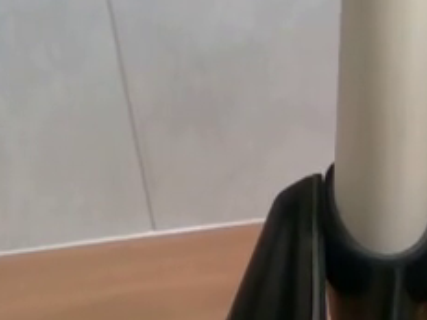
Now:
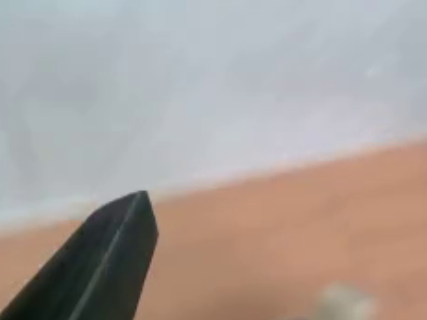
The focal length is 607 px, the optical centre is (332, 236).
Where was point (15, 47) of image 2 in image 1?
[149, 63]
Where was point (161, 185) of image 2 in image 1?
hidden
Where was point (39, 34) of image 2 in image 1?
[173, 51]
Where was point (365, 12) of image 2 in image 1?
out of view
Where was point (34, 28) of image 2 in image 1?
[168, 45]
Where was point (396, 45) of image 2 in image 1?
out of view
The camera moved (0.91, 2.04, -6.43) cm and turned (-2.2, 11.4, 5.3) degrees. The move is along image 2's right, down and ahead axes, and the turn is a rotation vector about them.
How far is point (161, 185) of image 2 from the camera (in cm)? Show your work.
Same point in image 1: hidden, so can't triangulate
Estimated depth ≈ 76.6 cm
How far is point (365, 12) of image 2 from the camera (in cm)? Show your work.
Same point in image 1: out of view, so can't triangulate
Estimated depth ≈ 76.8 cm
